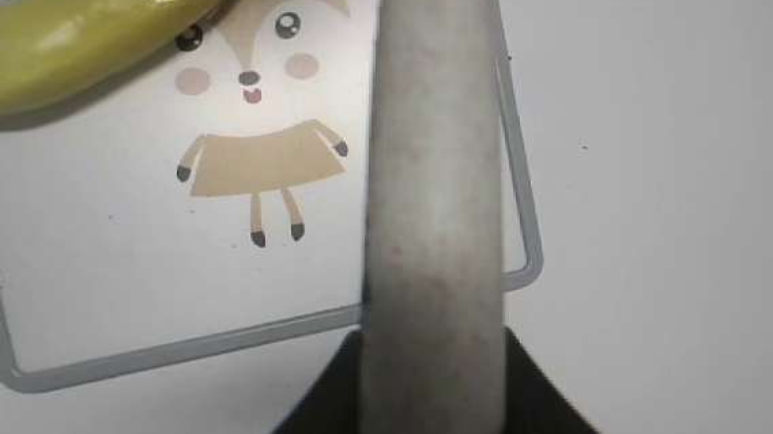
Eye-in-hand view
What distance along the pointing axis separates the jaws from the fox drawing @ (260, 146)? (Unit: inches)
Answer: 6
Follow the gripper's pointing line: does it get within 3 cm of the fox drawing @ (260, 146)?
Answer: No
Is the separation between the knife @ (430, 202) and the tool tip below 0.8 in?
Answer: No
